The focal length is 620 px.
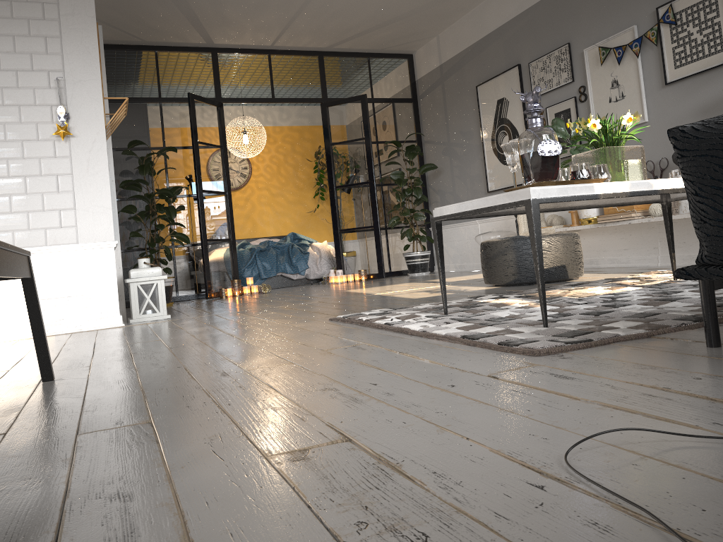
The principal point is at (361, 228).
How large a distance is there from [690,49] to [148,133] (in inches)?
218

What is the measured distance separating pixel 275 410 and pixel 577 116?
16.5ft

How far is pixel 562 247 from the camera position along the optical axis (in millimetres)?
4323

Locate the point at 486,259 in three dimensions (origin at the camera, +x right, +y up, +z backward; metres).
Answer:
(0.91, -0.23, -4.54)

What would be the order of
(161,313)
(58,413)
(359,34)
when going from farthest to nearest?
(359,34)
(161,313)
(58,413)

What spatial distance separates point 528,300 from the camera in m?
3.09

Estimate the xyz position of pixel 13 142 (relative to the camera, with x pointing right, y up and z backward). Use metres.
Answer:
(-2.32, 0.57, -4.17)

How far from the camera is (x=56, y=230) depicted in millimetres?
4218

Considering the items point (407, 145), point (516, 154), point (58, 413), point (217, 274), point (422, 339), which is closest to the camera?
point (58, 413)

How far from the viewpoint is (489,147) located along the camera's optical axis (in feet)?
23.1

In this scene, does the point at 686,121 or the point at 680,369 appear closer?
the point at 680,369

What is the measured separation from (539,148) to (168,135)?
5.82 meters

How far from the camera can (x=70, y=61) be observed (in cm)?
434

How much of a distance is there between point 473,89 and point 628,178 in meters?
4.82

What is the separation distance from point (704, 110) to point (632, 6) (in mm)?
1118

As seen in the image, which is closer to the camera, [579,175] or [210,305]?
[579,175]

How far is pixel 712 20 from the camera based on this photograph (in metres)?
4.41

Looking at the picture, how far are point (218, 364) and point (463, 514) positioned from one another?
1.55 m

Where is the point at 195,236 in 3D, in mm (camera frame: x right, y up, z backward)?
(-1945, -99, -7307)

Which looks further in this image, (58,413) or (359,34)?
(359,34)

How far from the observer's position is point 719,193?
1.48 metres

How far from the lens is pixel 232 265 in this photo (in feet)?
24.2

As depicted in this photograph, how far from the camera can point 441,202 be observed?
26.8 feet
